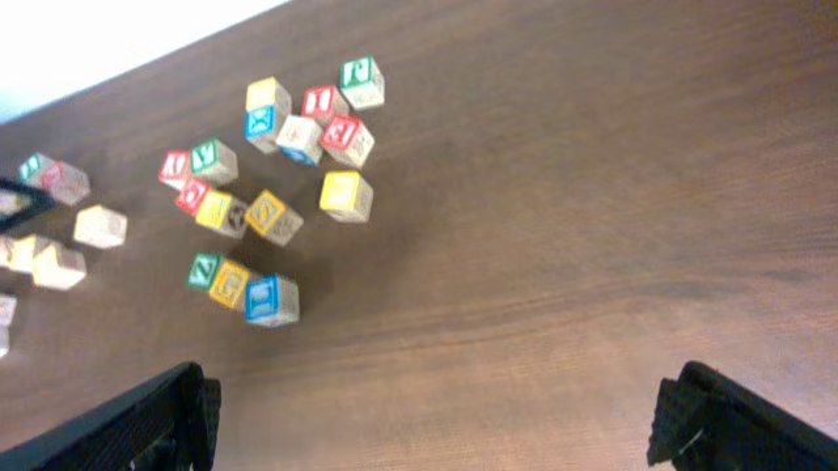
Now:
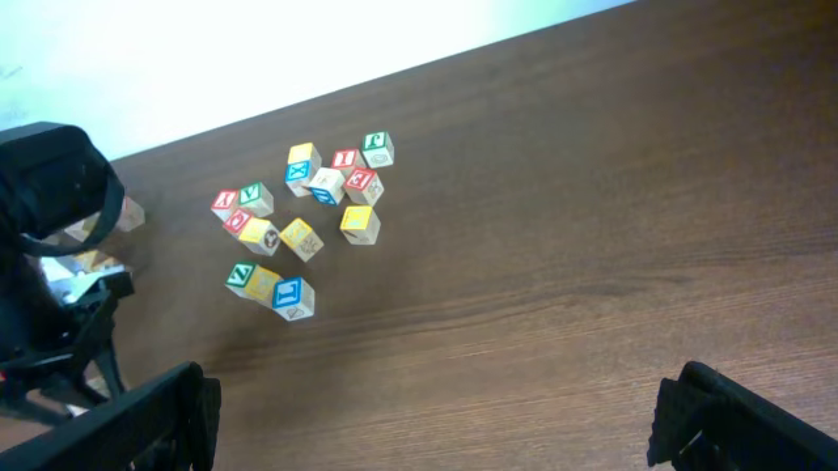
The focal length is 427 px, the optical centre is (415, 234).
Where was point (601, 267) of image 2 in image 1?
[677, 255]
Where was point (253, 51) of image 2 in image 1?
out of view
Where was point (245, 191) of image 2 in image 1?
[197, 153]
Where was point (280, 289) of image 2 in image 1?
[253, 294]
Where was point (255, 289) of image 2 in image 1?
[223, 293]
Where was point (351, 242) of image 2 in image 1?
[337, 220]
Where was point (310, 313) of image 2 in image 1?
[294, 318]
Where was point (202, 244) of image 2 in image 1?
[158, 220]
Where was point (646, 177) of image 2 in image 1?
[744, 114]
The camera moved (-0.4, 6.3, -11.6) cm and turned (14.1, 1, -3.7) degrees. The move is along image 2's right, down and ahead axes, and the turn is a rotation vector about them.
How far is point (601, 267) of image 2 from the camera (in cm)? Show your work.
In image 1: (677, 255)
Lens distortion: small
Without the rotation = (677, 255) rotated by (-14.1, -1, 3.7) degrees = (674, 381)
Shift in y = 381 - 267 = 114 px
Pixels from centre = 381 - 234 = 147 px
Depth = (focal length × move down - pixels from centre × move ahead) / shift = (427 × 6.3 - 147 × (-11.6)) / 114 = (2690.1 - (-1705.2)) / 114 = 4395.3 / 114 = 38.6 cm
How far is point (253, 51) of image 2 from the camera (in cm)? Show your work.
In image 1: out of view, so can't triangulate
Estimated depth ≈ 59.3 cm
